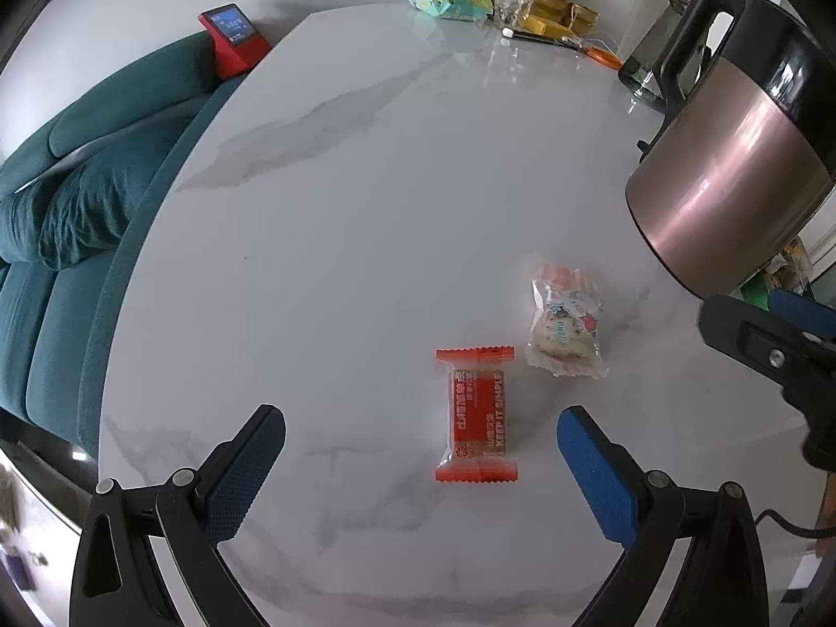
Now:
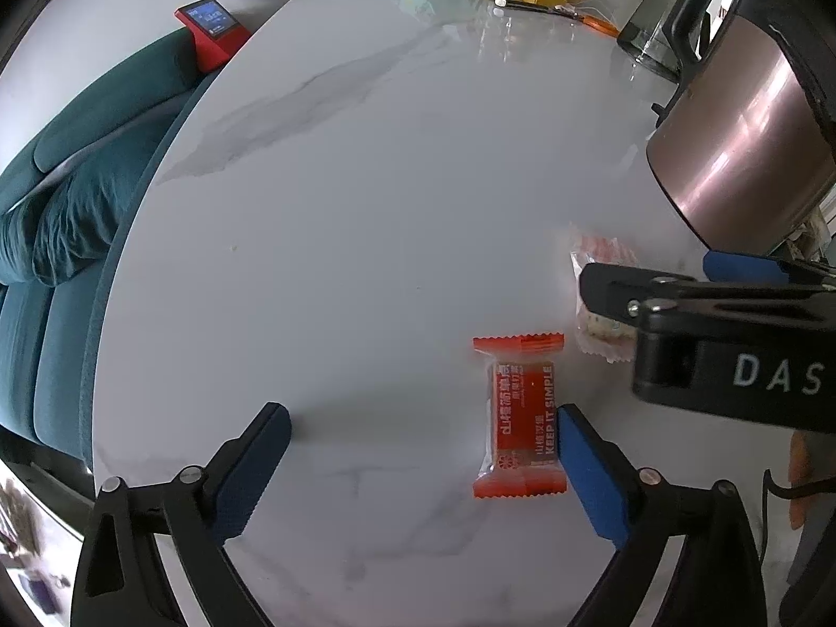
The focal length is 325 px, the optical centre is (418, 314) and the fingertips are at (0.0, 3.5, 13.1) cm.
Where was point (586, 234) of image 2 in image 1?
[549, 263]
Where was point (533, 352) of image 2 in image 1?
[487, 362]
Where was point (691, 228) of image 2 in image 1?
[662, 263]
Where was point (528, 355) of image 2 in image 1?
[482, 365]
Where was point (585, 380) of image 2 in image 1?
[531, 389]
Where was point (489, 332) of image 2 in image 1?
[450, 345]
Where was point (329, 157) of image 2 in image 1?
[334, 183]
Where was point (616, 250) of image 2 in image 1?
[576, 280]
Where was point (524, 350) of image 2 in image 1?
[479, 360]
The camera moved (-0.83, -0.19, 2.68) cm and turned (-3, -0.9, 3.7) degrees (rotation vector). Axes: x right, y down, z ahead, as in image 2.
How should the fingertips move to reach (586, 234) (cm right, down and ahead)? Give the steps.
Match in image 1: (549, 263)
Lens distortion: too large to triangulate
Estimated depth ≈ 15.1 cm
Right of the camera ≈ 8.8 cm
Down from the camera ≈ -4.2 cm
From the fingertips = (right, down, depth) − fingertips = (8.8, -4.2, 15.1) − (0.0, 3.5, 13.1) = (8.8, -7.7, 2.0) cm
Would closing now pinch that exact spot? no
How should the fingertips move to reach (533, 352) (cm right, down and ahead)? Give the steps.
Match in image 1: (487, 362)
Lens distortion: too large to triangulate
Estimated depth ≈ 11.3 cm
Right of the camera ≈ 4.2 cm
Down from the camera ≈ 1.4 cm
From the fingertips = (right, down, depth) − fingertips = (4.2, 1.4, 11.3) − (0.0, 3.5, 13.1) = (4.2, -2.1, -1.8) cm
Would closing now pinch that exact spot? no
